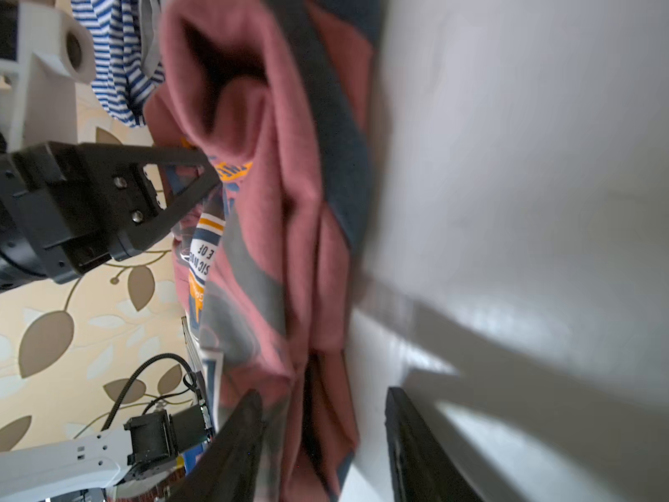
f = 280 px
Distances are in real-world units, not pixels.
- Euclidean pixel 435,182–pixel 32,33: 0.242 m.
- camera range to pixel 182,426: 0.505 m.
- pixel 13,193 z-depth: 0.142 m.
